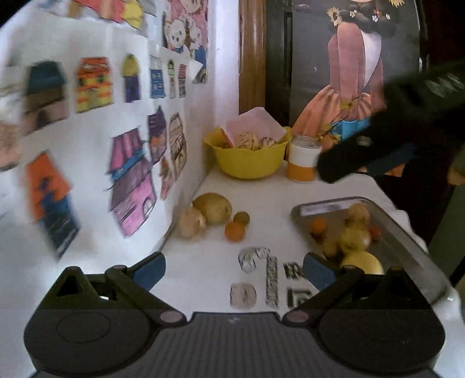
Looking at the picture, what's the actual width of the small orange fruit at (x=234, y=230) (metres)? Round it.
0.03 m
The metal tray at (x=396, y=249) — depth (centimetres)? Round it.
29 cm
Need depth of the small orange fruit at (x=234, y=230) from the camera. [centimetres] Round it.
33 cm
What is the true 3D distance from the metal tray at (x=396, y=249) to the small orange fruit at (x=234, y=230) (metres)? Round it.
0.29 m
